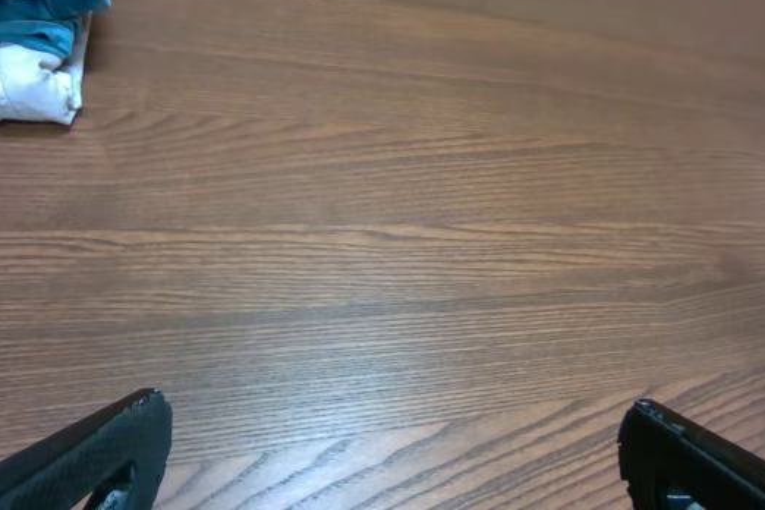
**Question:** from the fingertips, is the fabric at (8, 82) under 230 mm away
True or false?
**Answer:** false

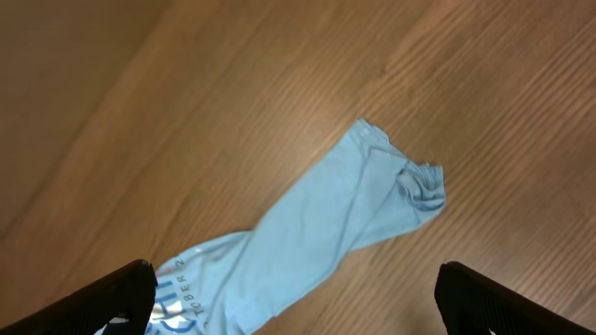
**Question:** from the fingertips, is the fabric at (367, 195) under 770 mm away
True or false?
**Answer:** true

